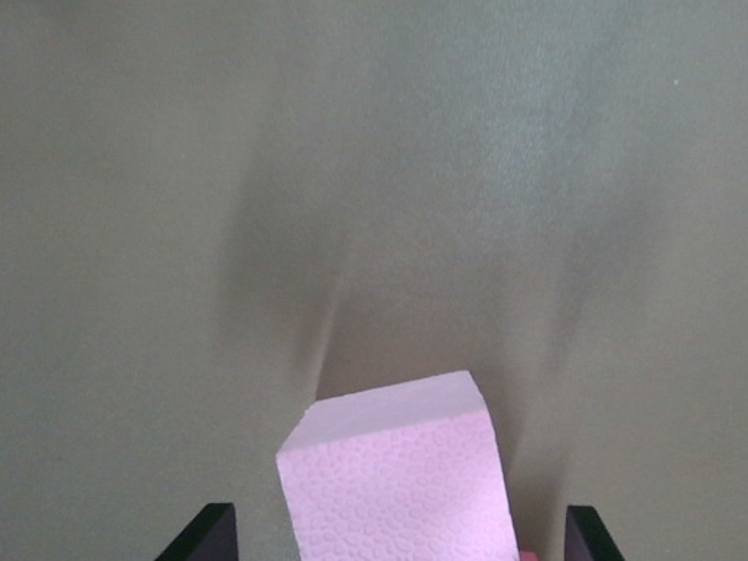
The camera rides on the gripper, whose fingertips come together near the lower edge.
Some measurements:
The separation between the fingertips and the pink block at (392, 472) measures 1.1 inches.
